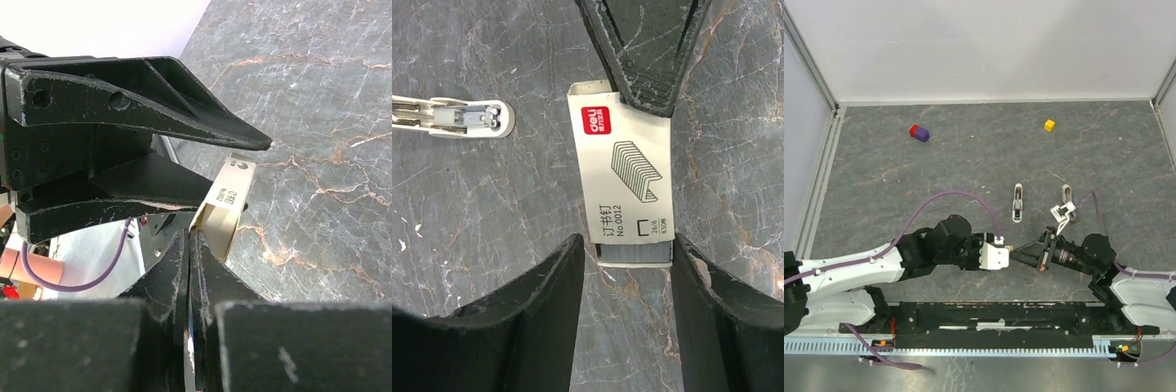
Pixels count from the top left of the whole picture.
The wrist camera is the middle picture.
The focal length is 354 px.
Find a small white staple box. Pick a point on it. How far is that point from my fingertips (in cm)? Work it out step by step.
Where the fingertips would meet: at (625, 241), depth: about 14.9 cm
Small white staple box: at (624, 175), depth: about 11.0 cm
Ahead = object depth - fingertip depth = 11.0 - 14.9 = -3.9 cm
Right of the fingertips: about 0.0 cm
Down from the fingertips: about -2.5 cm
Straight-line distance = sqrt(ahead^2 + right^2 + down^2) = sqrt((-3.9)^2 + 0.0^2 + (-2.5)^2) = 4.6 cm
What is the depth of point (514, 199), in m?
0.264
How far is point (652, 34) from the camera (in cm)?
8.9
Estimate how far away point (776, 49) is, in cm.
19.9
